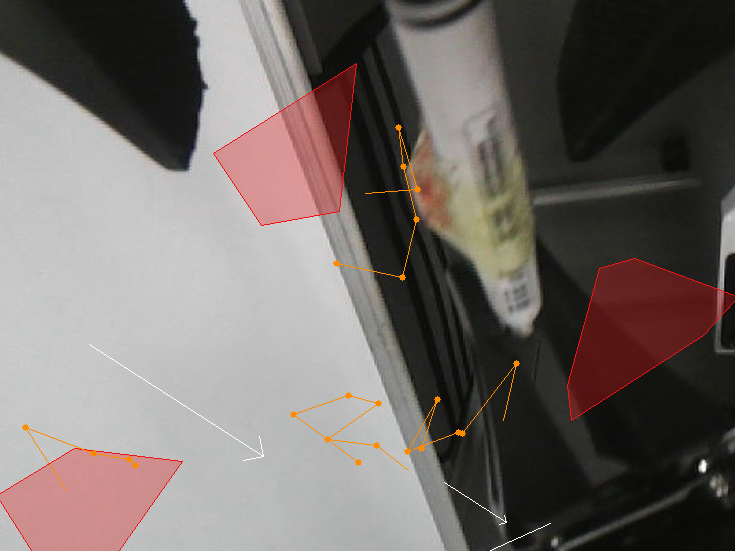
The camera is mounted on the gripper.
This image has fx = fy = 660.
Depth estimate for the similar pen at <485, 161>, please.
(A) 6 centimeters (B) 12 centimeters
B
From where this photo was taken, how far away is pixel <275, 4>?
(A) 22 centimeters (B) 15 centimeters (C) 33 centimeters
C
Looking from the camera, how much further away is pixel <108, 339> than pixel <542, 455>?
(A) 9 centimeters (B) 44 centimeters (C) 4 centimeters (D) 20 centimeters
D
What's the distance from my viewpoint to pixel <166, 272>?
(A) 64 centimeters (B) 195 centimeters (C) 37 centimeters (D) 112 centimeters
C
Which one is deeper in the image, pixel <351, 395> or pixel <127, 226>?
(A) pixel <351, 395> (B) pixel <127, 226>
A
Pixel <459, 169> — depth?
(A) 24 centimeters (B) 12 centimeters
B
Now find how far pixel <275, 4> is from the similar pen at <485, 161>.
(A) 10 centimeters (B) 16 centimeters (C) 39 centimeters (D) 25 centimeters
D
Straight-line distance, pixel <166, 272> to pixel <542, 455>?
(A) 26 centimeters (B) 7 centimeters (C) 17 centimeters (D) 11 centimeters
A
